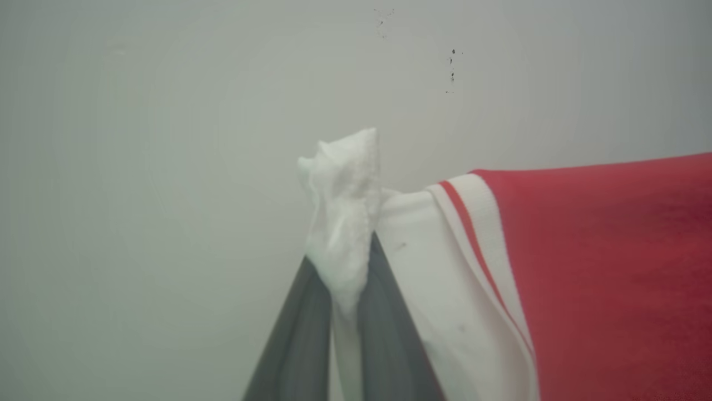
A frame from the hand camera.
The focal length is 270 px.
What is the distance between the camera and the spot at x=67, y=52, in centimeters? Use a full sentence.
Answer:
The spot at x=67, y=52 has a depth from the camera of 25.7 cm.
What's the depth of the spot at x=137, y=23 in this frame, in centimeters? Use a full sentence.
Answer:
Along the camera's viewing axis, the spot at x=137, y=23 is 26.1 cm out.
